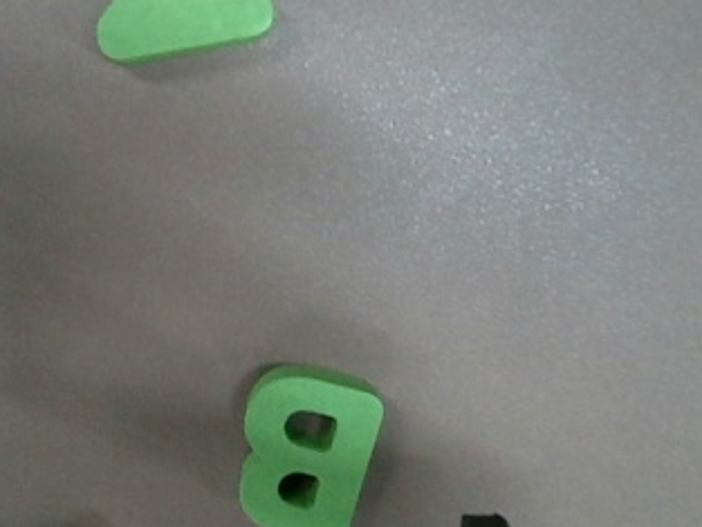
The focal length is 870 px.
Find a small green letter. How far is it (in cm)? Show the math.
Location: (312, 418)
Endpoints: (248, 436), (366, 470)
Apparent size = √((366 − 248)² + (470 − 436)²) = 123 px
Physical size ≈ 2.3 cm
Distance from the camera = focal length × physical size / apparent size = 870 × 2.3 / 123 = 16.3 cm
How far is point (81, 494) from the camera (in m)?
0.167
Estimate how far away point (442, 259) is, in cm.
16.4
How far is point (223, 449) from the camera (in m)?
0.167
